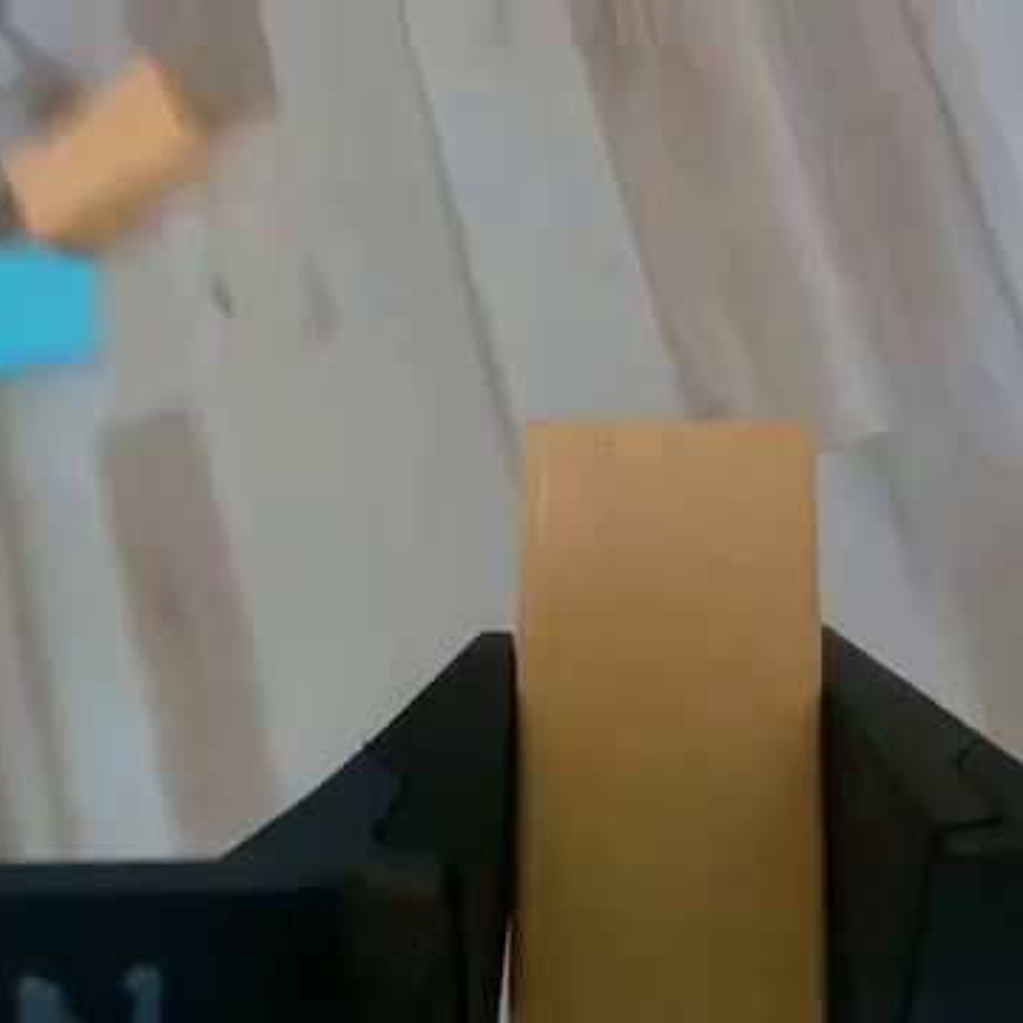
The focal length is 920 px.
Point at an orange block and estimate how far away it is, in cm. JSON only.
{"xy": [92, 171], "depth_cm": 27.2}
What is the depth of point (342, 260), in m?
0.261
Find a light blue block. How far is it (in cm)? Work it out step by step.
Location: (24, 294)
Endpoints: (21, 248), (21, 370)
Apparent span = 370 - 248 = 122 px
Actual span ~ 3.7 cm
Distance from the camera = focal length * actual span / apparent span = 920 * 3.7 / 122 = 27.9 cm
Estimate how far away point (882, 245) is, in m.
0.216
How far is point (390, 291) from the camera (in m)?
0.255
